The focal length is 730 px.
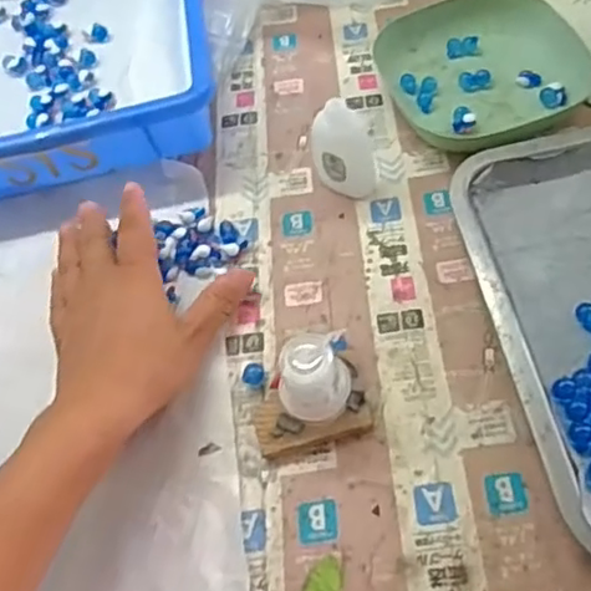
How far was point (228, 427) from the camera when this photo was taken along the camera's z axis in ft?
1.383

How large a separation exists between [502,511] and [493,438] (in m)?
0.038

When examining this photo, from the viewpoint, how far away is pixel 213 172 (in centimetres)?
52.2

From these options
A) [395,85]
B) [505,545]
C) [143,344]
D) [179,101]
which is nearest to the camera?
[505,545]

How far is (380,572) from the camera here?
0.369 metres

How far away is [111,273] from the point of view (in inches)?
17.37

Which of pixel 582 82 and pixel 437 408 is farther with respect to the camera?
pixel 582 82

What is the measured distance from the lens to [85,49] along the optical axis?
60.4 cm

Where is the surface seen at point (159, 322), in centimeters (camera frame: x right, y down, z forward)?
(-7.3, 1.4, 41.4)

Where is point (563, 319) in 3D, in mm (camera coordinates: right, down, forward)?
(155, 14, 412)

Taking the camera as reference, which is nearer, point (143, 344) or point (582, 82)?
point (143, 344)

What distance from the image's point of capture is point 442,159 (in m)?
0.495

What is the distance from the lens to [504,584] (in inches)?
13.99

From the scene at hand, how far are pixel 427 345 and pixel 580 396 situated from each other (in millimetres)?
89

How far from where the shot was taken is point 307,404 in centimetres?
38.8

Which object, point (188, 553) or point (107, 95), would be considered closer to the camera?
point (188, 553)

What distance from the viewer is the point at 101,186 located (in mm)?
531

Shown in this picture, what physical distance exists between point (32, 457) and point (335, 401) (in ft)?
0.479

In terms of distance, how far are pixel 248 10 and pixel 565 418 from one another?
400 mm

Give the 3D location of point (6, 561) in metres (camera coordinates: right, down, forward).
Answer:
(-0.117, 0.108, 0.330)

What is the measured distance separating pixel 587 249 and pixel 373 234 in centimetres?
13.6

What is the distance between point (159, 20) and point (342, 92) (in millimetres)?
165

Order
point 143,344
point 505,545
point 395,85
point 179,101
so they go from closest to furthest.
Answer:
1. point 505,545
2. point 143,344
3. point 179,101
4. point 395,85
